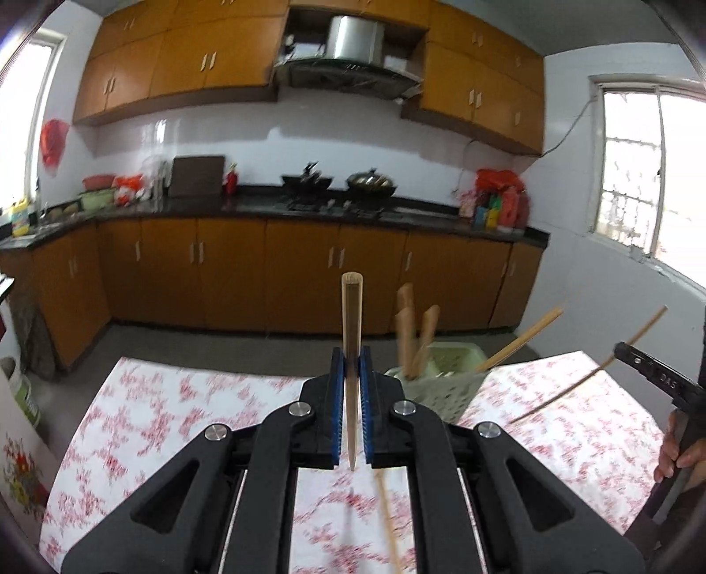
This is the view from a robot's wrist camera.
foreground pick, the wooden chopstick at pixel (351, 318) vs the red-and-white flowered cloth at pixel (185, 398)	the wooden chopstick
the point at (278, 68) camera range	1.15 metres
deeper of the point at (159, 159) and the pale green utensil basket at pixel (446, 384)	the point at (159, 159)
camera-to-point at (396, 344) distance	1.73 metres
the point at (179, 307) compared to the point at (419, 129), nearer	the point at (179, 307)
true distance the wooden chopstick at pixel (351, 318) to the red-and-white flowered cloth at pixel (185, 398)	0.41 metres
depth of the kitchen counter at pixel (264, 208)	1.38 metres
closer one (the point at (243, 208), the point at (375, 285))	the point at (243, 208)
